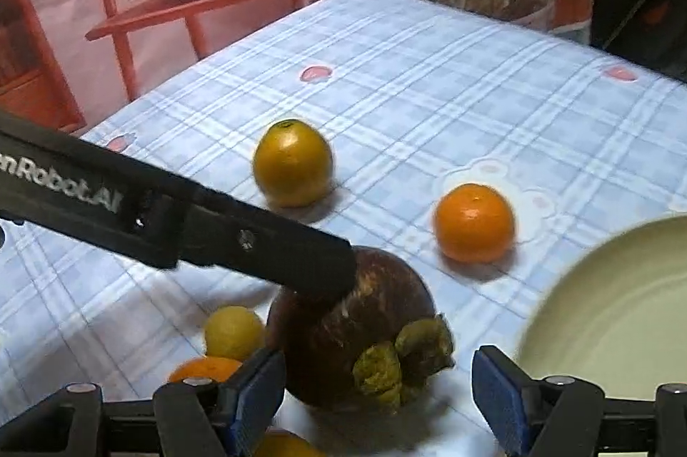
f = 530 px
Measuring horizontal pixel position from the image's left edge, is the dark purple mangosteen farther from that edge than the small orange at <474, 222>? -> no
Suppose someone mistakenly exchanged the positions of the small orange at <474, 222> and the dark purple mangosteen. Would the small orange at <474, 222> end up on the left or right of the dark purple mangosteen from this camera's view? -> left
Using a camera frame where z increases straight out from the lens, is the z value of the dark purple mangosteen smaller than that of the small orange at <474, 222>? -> yes
